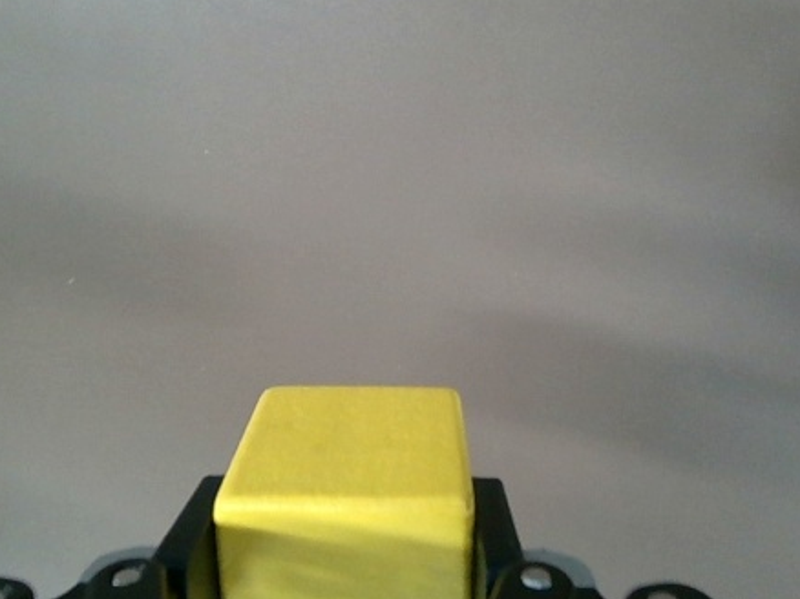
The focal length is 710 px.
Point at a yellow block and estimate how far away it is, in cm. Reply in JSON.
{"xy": [344, 504], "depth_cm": 13.1}
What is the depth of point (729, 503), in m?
0.41
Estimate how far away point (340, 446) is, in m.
0.15
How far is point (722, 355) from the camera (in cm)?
38.6
